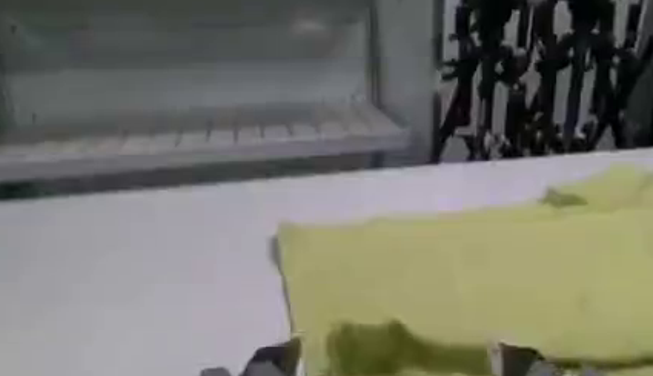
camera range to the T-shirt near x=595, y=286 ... 13.2 in
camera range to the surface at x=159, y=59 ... 51.4 in
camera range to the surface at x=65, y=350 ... 12.0 in
